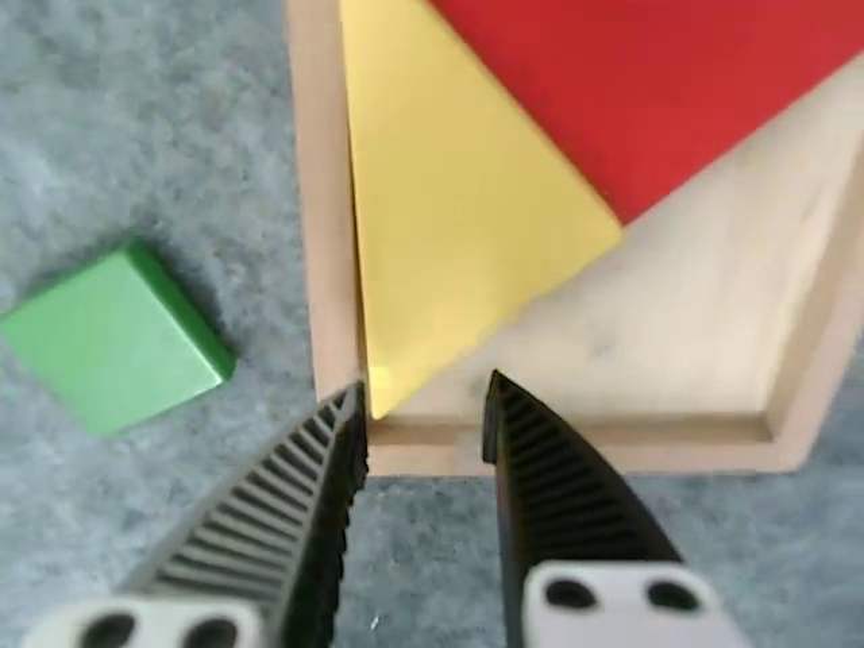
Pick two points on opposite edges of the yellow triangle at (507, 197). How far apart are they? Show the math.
Physical size ≈ 4.3 cm
Edge pixels: (355, 209), (595, 191)
Size in the image = √((595 − 355)² + (209 − 191)²) = 241 px
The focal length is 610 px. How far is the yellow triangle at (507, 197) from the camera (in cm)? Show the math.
Depth = focal length × physical size ÷ size in the image = 610 × 4.3 ÷ 241 = 10.9 cm
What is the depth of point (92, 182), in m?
0.12
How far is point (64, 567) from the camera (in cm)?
19.2
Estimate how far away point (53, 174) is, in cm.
12.3
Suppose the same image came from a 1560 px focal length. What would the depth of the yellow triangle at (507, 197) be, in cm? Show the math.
Depth = focal length × physical size ÷ size in the image = 1560 × 4.3 ÷ 241 = 27.8 cm
